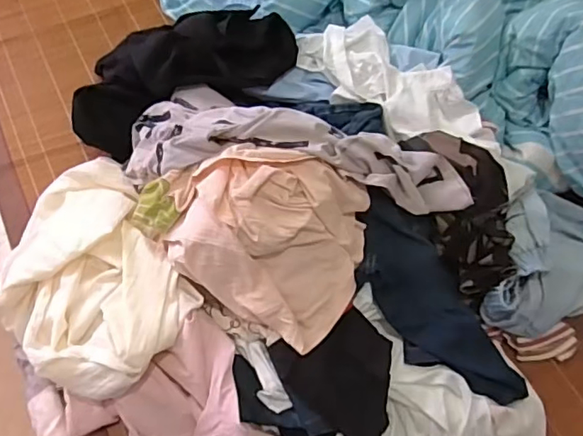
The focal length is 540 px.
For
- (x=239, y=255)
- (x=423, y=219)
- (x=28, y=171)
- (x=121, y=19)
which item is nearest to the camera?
(x=239, y=255)

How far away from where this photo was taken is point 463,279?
0.806 metres

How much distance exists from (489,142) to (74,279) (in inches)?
26.31

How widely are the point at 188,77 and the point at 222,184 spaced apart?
0.305 m

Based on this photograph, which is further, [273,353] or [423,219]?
[423,219]

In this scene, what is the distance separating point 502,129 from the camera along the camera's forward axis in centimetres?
95.3

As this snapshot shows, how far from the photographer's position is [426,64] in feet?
3.060

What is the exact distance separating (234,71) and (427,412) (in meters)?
0.613

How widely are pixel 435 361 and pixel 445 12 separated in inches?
22.96

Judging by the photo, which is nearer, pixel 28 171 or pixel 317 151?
pixel 317 151

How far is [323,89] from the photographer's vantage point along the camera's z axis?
94.8 centimetres

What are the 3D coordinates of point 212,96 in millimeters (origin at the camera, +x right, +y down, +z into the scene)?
(-137, -212, 932)

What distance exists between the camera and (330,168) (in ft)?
2.364

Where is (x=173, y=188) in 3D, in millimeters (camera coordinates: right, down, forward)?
(-164, -41, 749)

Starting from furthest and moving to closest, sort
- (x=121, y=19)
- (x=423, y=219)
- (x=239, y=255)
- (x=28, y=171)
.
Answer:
1. (x=121, y=19)
2. (x=28, y=171)
3. (x=423, y=219)
4. (x=239, y=255)

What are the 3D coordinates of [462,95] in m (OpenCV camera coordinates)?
(0.277, -0.198, 0.879)

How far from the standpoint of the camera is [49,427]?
745 mm

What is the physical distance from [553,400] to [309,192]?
50.0 cm

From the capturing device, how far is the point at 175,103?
2.980 ft

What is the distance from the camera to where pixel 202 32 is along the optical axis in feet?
3.044

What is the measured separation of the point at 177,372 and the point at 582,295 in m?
0.636

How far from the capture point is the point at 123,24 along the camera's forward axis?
1.118m

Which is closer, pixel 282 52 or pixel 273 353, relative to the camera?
pixel 273 353
